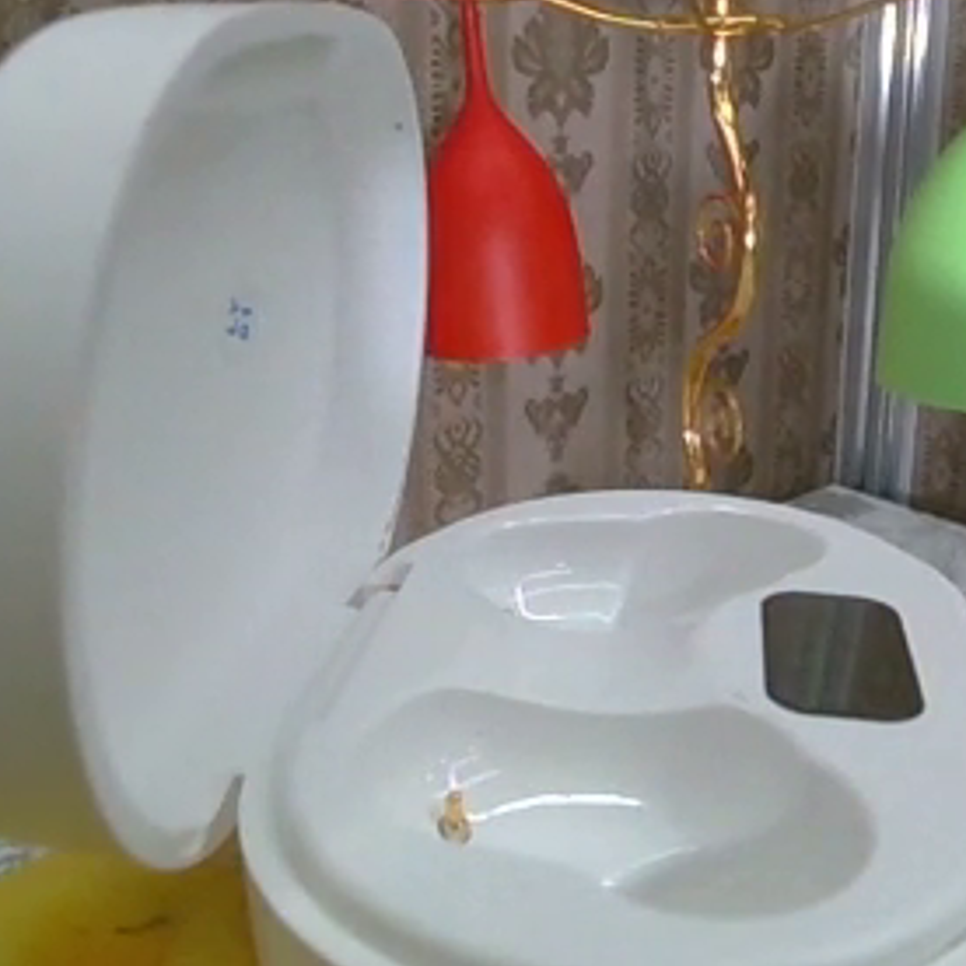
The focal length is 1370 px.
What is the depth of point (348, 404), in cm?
9.6
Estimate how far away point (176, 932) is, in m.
0.065
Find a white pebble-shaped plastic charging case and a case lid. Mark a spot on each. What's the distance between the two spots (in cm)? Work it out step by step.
White pebble-shaped plastic charging case: pixel (600, 901), depth ≈ 5.4 cm
Case lid: pixel (148, 372), depth ≈ 6.9 cm
Gap in the image plane ≈ 3.1 cm
Depth gap = 6.9 − 5.4 = 1.5 cm
Distance = √(gap in the image plane² + depth gap²) = √(3.1² + 1.5²) = 3.4 cm
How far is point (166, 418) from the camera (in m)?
0.071
